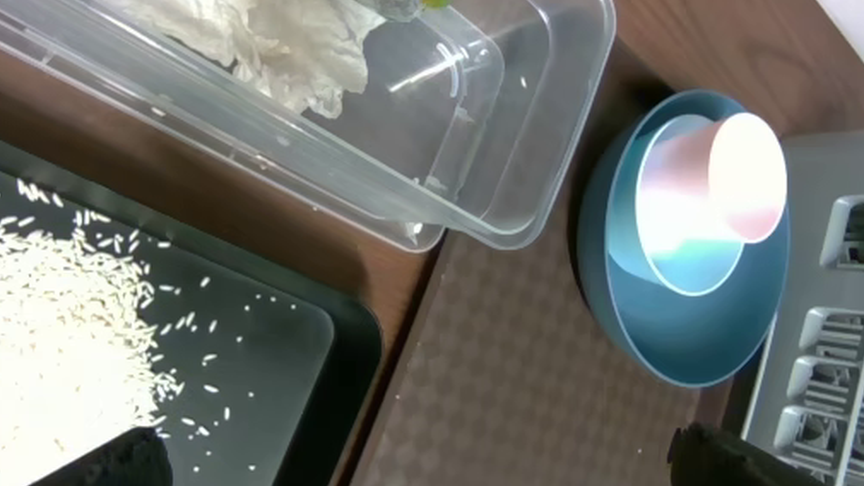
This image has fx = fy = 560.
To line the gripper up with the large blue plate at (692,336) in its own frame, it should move 20.6 centimetres to the right and 16.1 centimetres down.
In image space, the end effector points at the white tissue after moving up.
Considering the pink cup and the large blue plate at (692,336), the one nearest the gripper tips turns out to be the pink cup.
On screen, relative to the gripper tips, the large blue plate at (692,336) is higher.
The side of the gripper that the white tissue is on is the left.
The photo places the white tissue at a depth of 24.0 centimetres.
